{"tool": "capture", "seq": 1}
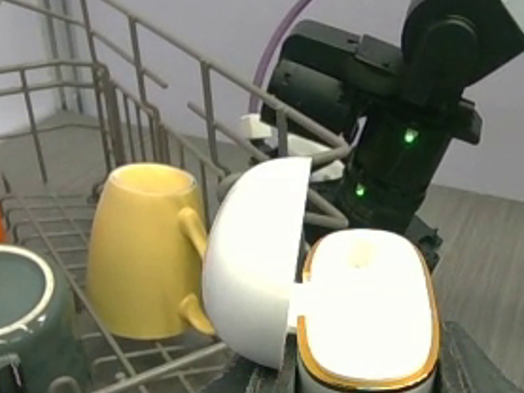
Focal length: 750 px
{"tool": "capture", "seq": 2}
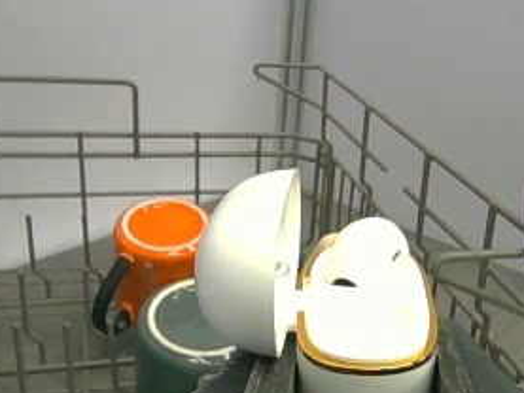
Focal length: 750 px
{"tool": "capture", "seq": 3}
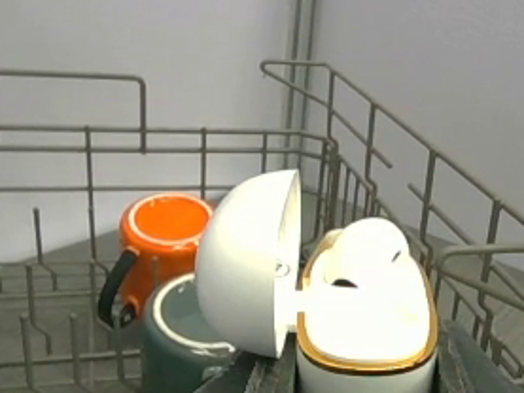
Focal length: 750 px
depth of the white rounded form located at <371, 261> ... 5.2 inches
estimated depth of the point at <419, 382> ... 4.3 inches
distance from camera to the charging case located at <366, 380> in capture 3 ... 4.2 inches
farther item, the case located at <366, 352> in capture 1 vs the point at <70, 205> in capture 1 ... the point at <70, 205> in capture 1
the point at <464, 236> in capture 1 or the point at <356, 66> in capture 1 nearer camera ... the point at <356, 66> in capture 1
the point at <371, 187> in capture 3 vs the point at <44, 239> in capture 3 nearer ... the point at <371, 187> in capture 3
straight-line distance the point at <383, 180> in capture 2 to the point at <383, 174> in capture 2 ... 0.3 inches
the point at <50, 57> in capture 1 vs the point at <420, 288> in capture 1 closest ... the point at <420, 288> in capture 1
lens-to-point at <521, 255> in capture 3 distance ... 34.6 inches
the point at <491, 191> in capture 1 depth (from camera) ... 33.1 inches
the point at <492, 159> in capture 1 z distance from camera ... 32.4 inches
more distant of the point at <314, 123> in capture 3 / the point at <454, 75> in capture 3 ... the point at <314, 123> in capture 3
